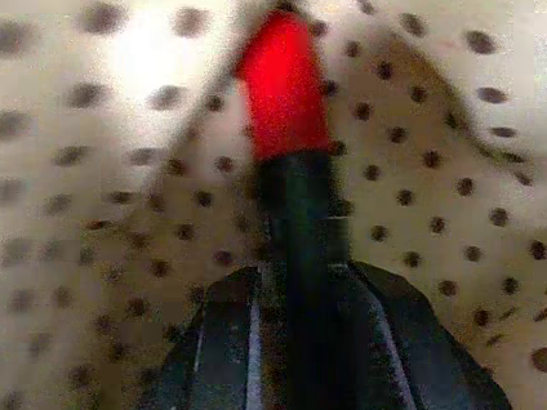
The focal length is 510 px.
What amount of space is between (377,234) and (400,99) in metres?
0.029

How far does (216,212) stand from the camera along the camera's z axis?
11.1 cm

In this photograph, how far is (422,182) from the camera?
110mm

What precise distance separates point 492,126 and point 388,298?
0.037 meters

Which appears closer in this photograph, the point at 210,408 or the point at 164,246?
the point at 210,408

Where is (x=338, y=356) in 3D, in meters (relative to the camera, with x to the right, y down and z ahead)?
(0.012, 0.028, 0.094)

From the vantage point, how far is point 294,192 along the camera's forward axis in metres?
0.098

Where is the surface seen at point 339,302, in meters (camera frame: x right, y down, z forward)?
(0.013, 0.019, 0.097)

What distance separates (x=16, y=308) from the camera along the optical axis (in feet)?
0.262

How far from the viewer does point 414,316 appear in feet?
0.247

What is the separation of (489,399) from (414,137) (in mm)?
61

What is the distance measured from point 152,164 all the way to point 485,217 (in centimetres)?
6.8

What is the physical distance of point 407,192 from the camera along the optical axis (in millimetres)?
112

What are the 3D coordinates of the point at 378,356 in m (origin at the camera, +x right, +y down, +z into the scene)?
(0.015, 0.022, 0.073)

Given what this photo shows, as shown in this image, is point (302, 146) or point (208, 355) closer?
point (208, 355)

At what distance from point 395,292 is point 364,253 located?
3.0 cm

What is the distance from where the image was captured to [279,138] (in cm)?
9.7

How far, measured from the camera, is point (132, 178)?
99 millimetres

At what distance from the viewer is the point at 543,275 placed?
0.095 m

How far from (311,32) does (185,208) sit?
0.148 feet
